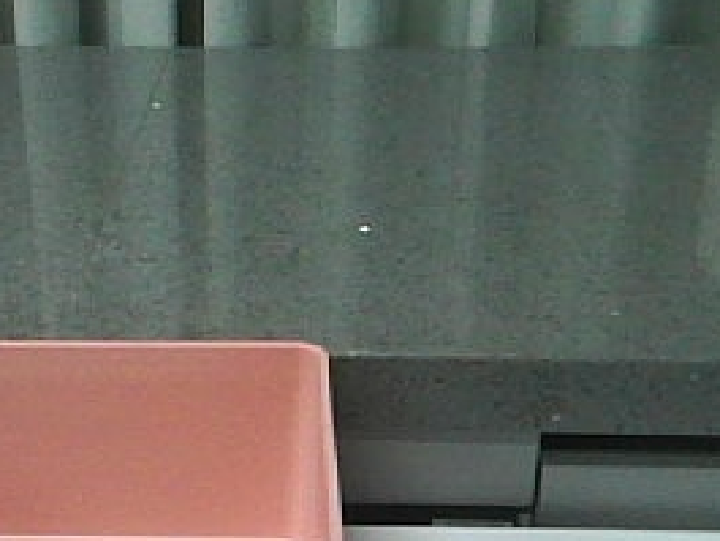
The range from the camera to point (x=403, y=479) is 66.1cm.
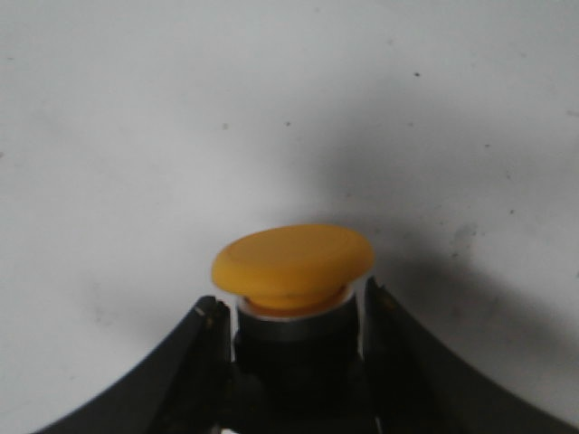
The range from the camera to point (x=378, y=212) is 14.8cm.
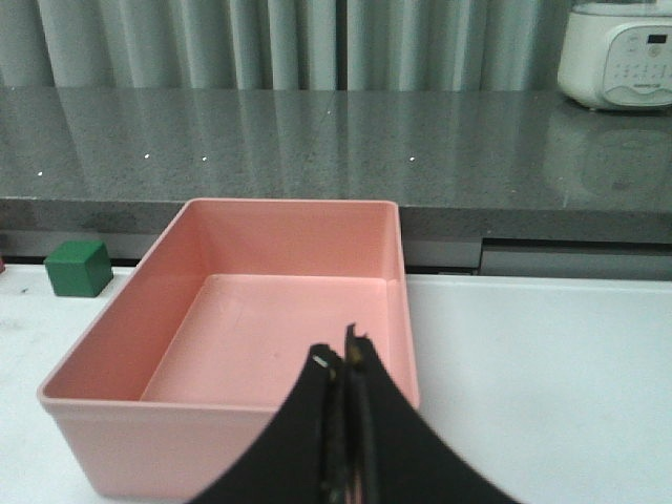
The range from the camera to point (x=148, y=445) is 33.8cm.
